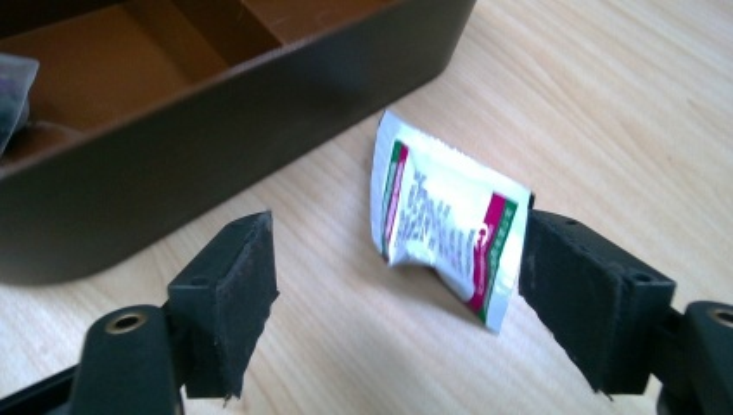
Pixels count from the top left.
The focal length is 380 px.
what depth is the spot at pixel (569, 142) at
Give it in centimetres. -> 20.1
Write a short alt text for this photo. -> Robot-style gripper reaching for a small white packet next to a dark brown tray.
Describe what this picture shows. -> A dark gripper's two jaws are positioned around a small white packet with pink and green stripes, beside a dark brown divided tray on a light wood-grain surface.
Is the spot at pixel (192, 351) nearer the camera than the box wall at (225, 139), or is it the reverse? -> spot at pixel (192, 351)
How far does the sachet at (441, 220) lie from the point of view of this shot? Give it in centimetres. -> 15.7
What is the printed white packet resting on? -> It is resting on a light wood-grain surface.
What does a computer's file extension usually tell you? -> It usually tells you what type of file it is, such as a text document or an image.
